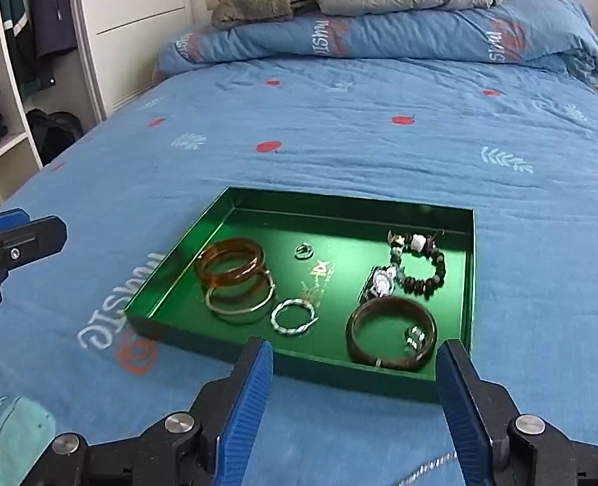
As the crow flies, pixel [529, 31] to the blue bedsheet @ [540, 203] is 85 cm.
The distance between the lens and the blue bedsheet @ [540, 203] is 45 cm.
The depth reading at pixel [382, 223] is 44 cm.
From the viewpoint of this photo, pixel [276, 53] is 123 cm away.
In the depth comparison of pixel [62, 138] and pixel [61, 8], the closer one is pixel [61, 8].
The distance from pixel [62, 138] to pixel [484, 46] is 160 cm.
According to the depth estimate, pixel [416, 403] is 27 cm from the camera.
